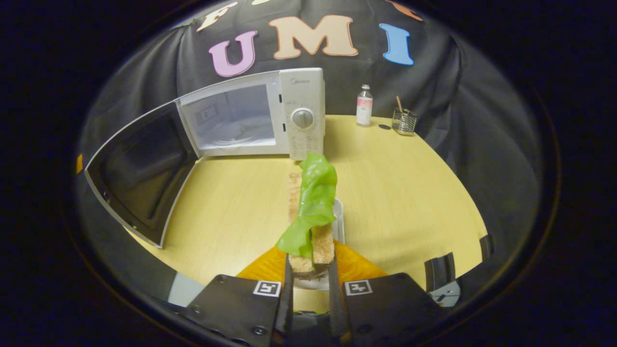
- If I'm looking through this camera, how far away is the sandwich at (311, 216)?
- 11.1 cm
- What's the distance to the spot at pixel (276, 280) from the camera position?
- 7.4 cm
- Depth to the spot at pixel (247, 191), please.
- 32.4 cm
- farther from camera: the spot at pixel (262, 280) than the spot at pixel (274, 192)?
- No
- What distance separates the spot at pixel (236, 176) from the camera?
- 36.2 cm
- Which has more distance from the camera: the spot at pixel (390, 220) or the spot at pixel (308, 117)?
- The spot at pixel (308, 117)
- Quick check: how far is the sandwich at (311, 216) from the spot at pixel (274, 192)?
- 22.2 cm
